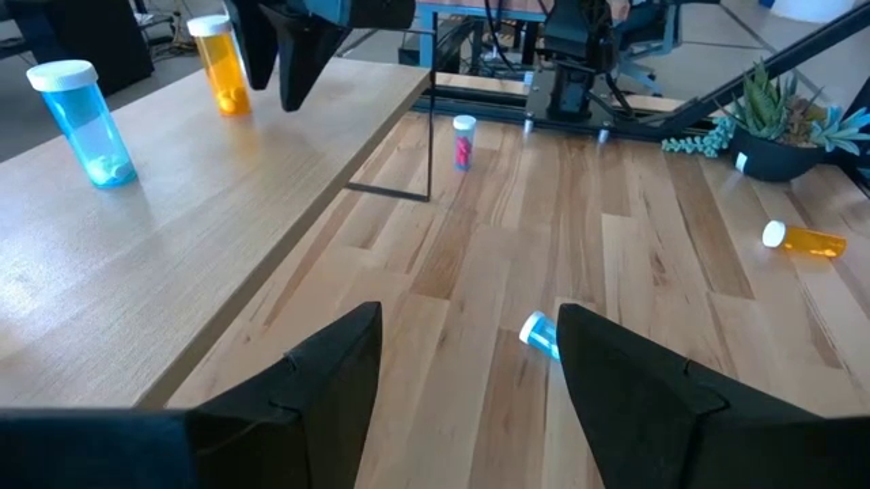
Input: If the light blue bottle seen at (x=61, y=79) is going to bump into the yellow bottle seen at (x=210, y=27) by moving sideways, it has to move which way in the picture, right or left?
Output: right
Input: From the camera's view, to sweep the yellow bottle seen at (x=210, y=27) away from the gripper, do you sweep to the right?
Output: no
